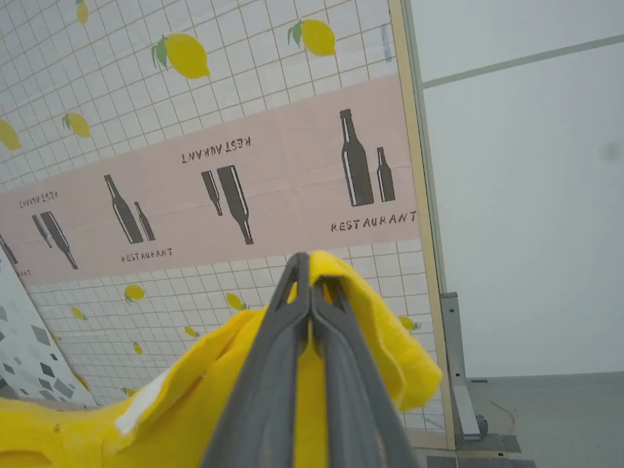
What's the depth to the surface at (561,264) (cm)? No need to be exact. 78 centimeters
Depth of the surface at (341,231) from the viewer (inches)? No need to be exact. 27 inches
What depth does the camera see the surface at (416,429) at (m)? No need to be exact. 0.80 meters
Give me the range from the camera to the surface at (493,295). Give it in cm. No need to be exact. 85 centimeters
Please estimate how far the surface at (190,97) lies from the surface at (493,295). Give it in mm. 870 millimeters
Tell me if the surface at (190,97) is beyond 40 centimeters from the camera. yes
